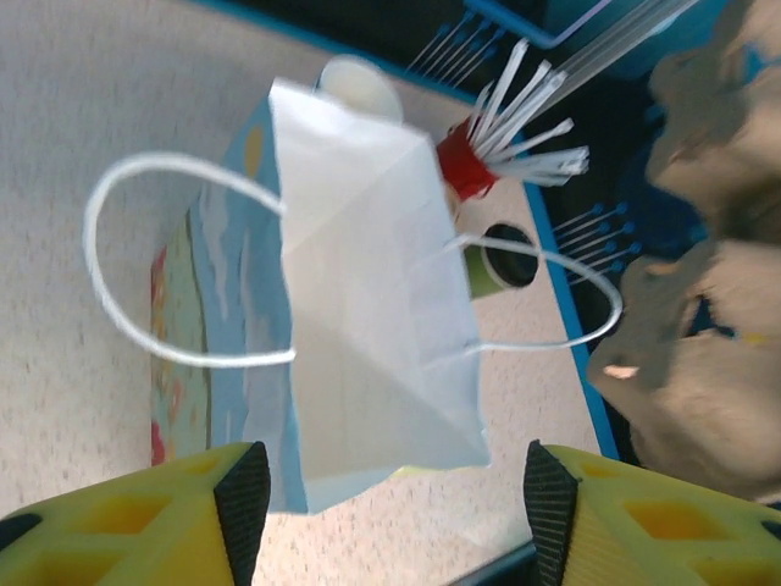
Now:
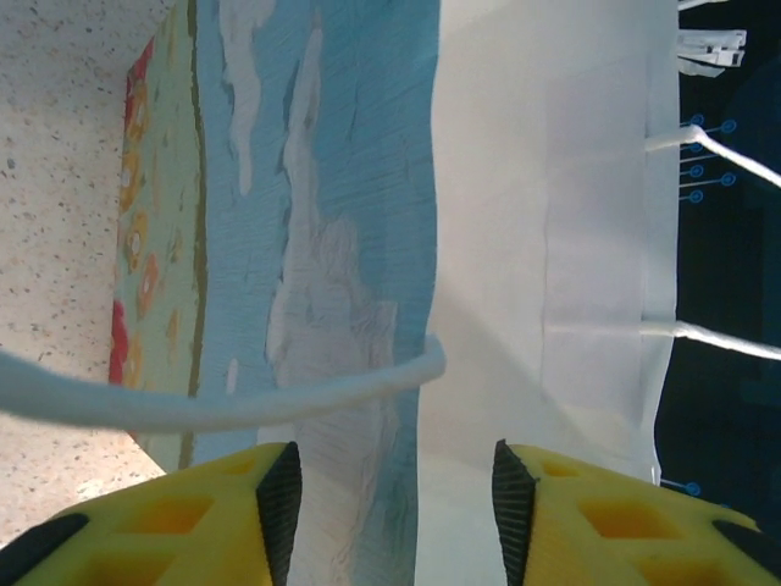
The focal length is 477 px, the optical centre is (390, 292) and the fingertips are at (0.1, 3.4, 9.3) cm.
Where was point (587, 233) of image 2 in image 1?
[426, 306]
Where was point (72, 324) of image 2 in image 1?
[124, 443]
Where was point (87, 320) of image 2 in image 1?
[134, 439]
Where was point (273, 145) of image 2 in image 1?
[235, 291]
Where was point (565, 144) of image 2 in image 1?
[410, 257]
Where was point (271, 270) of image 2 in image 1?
[240, 354]
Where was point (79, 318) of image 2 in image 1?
[129, 438]
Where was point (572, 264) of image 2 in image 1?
[423, 325]
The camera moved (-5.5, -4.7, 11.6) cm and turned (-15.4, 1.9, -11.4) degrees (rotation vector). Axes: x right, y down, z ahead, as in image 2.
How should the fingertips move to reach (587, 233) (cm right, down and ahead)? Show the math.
Match in image 1: (426, 306)
Lens distortion: small
With the camera's turn undone = (426, 306) rotated by (15.4, -1.9, 11.4) degrees = (420, 182)
Shift in x = 420 - 587 = -167 px
Pixels from centre = 420 - 390 = 30 px
Depth = (focal length · move right - pixels from centre · move ahead) / shift = (477 · (-5.5) - 30 · 11.6) / (-167) = (-2623.5 - 348) / (-167) = -2971.5 / (-167) = 17.8 cm
Right of the camera = (x - centre x) · depth / focal length = (587 - 390) · 17.8 / 477 = 7.4 cm
Down from the camera = (y - centre y) · depth / focal length = (233 - 292) · 17.8 / 477 = -2.2 cm
From the fingertips = (right, down, depth) - fingertips = (7.4, -2.2, 17.8) - (0.1, 3.4, 9.3) = (7.3, -5.6, 8.5) cm
Between the fingers? no
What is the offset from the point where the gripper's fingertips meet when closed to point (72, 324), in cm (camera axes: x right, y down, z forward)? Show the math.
Match in image 1: (124, 443)
Lens distortion: small
With the camera's turn undone = (124, 443) rotated by (15.4, -1.9, 11.4) degrees = (100, 257)
Shift in y = 257 - 324 = -67 px
Pixels from centre = 257 - 292 = -35 px
Depth = (focal length · move down - pixels from centre · move ahead) / shift = (477 · (-4.7) - (-35) · 11.6) / (-67) = (-2241.9 - (-406)) / (-67) = -1835.9 / (-67) = 27.4 cm
Right of the camera ≈ -18.5 cm
Down from the camera ≈ 1.8 cm
From the fingertips = (right, down, depth) - fingertips = (-18.5, 1.8, 27.4) - (0.1, 3.4, 9.3) = (-18.6, -1.6, 18.1) cm
Between the fingers? no
